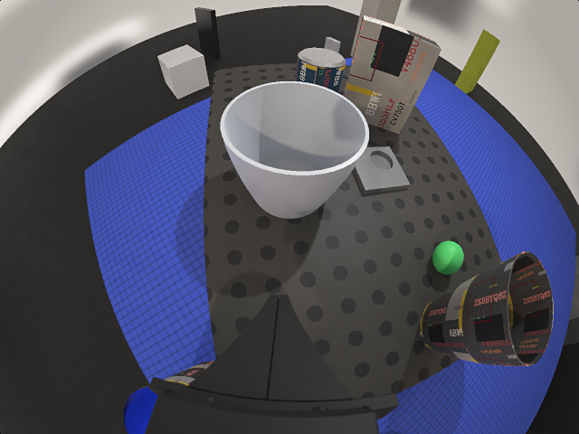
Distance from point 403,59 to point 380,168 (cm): 17.2
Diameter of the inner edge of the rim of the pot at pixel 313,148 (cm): 13.0
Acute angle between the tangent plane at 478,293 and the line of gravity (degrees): 3
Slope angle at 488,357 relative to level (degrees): 87
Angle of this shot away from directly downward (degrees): 27
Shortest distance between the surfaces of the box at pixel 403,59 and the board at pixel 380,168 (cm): 5.6
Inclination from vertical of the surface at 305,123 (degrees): 11
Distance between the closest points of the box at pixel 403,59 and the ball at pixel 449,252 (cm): 21.6
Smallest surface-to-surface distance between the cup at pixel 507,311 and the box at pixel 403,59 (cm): 27.1
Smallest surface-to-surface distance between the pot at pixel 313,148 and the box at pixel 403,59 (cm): 11.3
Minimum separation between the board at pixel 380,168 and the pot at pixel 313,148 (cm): 4.4
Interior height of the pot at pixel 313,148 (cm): 11.0
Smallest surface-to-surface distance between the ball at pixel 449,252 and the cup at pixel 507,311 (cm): 2.3
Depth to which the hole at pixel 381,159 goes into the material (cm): 0.8
